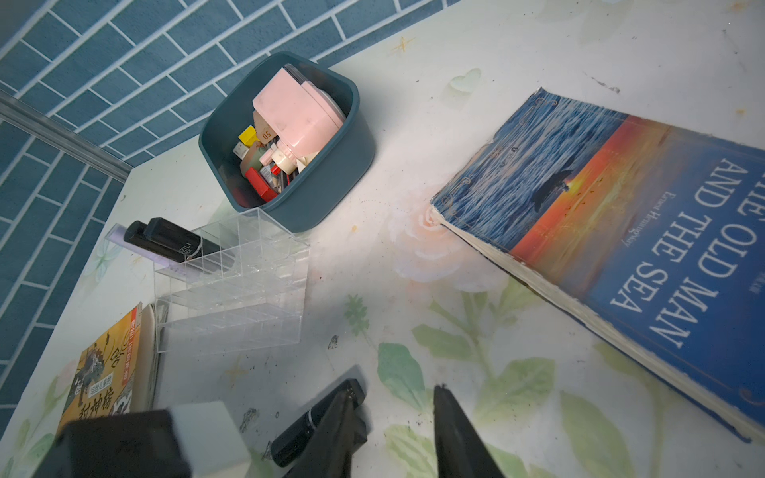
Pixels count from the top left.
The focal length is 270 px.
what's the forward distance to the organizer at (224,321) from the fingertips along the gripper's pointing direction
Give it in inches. Something like 6.7in.
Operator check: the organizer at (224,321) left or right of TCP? I'm going with left.
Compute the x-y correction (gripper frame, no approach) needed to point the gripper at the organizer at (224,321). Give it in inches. It's 7.2in left and 4.5in down in the gripper's frame.
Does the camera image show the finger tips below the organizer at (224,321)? Yes.
